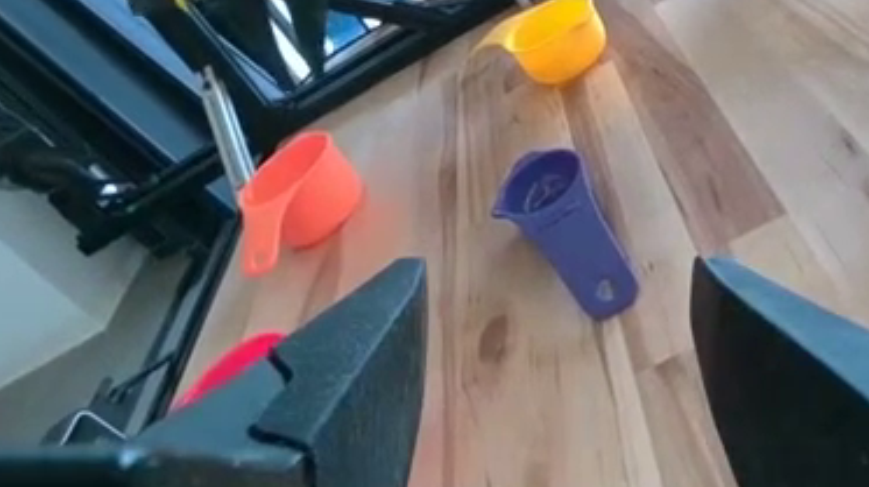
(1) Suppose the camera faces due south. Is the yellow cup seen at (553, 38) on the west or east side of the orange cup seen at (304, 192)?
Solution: west
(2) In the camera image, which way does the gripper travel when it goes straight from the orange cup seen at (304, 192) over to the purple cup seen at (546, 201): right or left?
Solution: right
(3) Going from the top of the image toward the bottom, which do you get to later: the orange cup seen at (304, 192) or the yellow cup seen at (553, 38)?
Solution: the orange cup
